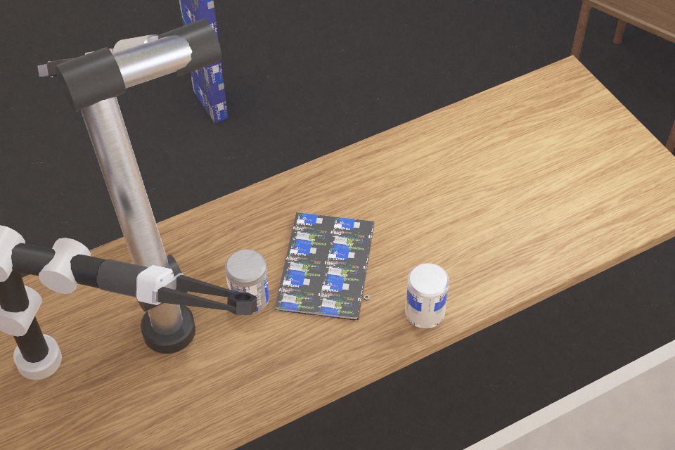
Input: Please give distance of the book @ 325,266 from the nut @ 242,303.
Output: The straight-line distance between the book @ 325,266 and the nut @ 242,303 is 0.47 m.
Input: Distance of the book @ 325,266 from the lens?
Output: In camera coordinates, the book @ 325,266 has a depth of 1.99 m.
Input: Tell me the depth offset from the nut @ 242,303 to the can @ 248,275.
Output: Behind the nut @ 242,303, at a greater camera distance, sits the can @ 248,275, by 0.32 m.
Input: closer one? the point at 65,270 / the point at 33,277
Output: Checking the point at 65,270 against the point at 33,277, the one with less depth is the point at 65,270.
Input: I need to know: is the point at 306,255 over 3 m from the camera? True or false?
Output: false
